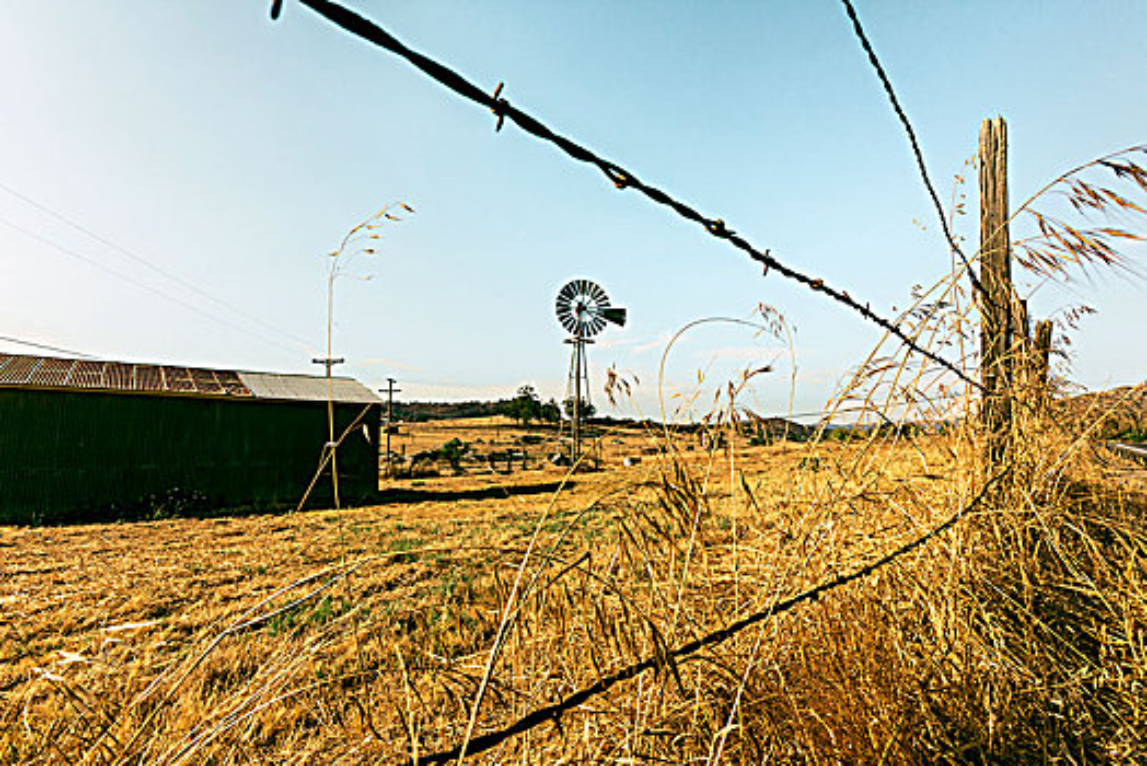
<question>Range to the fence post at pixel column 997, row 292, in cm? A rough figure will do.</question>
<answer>255</answer>
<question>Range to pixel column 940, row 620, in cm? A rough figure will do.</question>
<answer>219</answer>
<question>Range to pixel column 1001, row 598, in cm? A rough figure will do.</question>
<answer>227</answer>
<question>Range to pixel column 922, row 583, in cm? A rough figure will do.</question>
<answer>225</answer>
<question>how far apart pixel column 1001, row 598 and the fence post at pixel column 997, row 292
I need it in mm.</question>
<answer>1019</answer>
